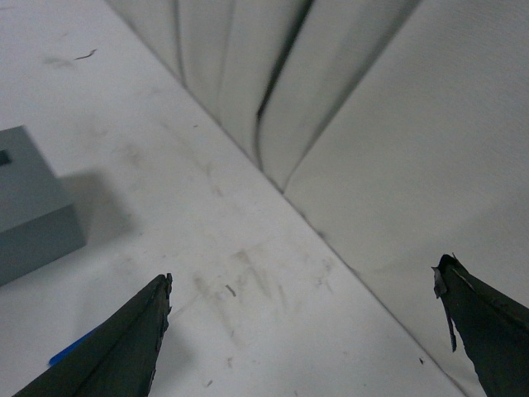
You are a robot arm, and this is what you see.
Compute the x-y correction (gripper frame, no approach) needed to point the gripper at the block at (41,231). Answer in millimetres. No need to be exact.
184 left, 78 down
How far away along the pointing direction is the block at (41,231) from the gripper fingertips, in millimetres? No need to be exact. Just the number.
135
